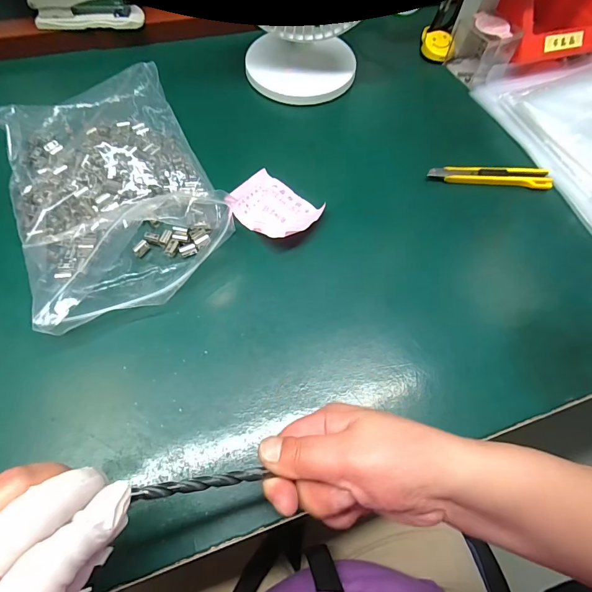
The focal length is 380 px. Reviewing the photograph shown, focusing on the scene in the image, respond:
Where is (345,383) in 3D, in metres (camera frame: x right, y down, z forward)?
(0.039, 0.070, 0.304)

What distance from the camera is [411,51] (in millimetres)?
528

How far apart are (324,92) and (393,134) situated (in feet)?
0.334

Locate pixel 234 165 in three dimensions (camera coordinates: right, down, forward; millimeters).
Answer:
(-66, -140, 411)

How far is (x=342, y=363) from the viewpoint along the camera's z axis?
1.024ft

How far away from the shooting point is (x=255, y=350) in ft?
1.037

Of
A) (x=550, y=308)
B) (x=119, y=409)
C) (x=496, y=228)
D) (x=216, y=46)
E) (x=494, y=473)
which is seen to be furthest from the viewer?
(x=216, y=46)

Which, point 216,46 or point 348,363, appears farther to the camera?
point 216,46

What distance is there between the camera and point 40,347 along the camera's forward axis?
308 millimetres

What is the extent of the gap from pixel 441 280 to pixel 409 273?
0.029 metres

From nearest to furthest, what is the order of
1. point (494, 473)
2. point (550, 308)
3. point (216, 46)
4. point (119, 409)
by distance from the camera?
point (494, 473)
point (119, 409)
point (550, 308)
point (216, 46)

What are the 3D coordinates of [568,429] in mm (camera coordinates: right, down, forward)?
(1127, 554, 1584)

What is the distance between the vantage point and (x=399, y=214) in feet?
1.277

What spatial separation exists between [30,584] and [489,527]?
0.213 m

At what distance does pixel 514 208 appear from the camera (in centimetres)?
39.8

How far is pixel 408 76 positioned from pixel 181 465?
1.679ft

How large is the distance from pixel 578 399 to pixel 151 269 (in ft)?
1.227

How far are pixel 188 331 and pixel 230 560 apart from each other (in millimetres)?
349

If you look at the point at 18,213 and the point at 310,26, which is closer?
the point at 18,213

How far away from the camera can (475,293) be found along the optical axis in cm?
34.8

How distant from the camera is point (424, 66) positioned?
508 millimetres

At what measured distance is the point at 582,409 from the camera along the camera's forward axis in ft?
5.185

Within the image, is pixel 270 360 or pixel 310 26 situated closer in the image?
pixel 270 360
